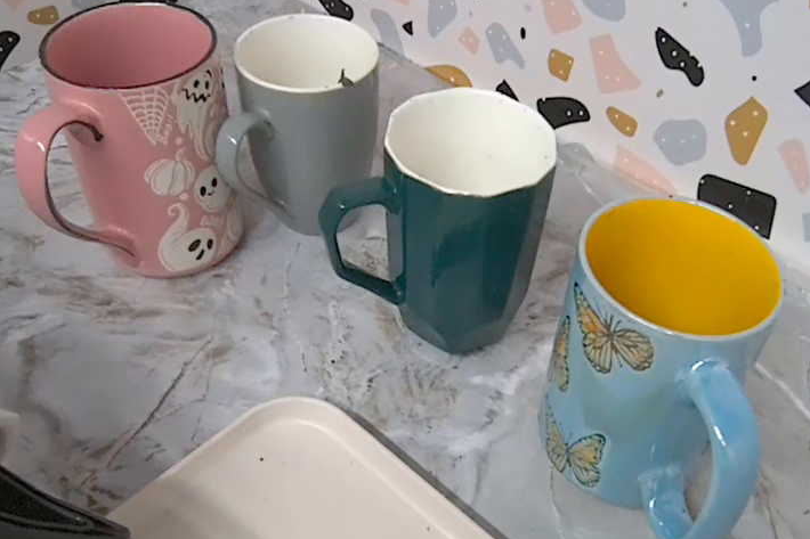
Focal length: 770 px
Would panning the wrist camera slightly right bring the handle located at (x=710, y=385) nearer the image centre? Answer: yes
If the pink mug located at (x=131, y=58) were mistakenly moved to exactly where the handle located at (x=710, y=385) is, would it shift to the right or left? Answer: right
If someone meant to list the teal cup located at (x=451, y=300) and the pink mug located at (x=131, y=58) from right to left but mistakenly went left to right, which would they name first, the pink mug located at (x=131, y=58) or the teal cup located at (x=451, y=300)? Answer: the pink mug
